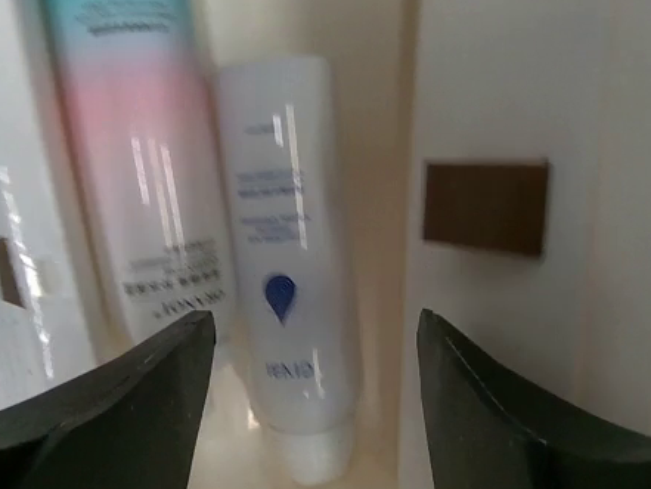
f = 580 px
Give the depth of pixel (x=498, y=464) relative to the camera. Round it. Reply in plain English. It's roughly 0.08 m from the lens.
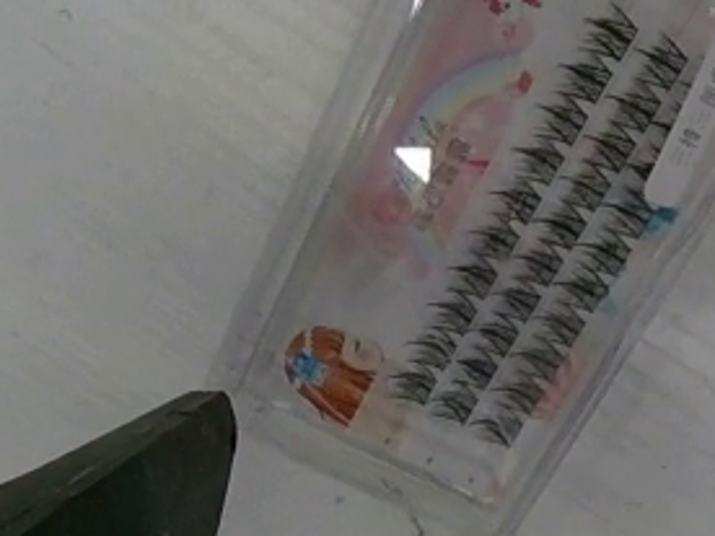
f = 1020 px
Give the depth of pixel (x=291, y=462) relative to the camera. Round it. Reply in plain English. It's roughly 0.20 m from the lens.
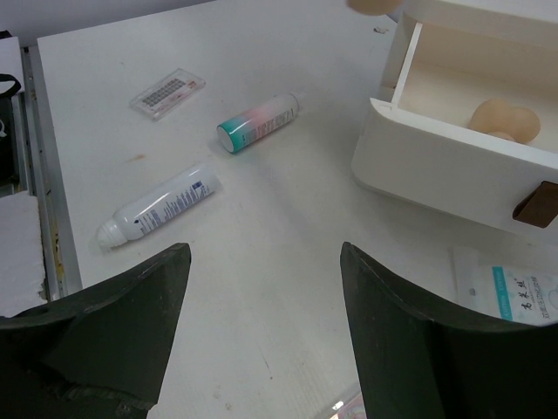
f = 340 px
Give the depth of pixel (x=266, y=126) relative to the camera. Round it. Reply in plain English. It's roughly 0.51 m from the lens.
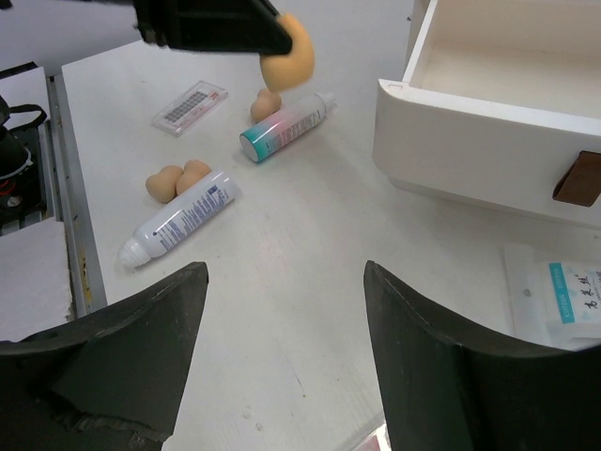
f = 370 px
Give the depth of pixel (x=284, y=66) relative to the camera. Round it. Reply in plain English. It's roughly 0.27 m from the lens.
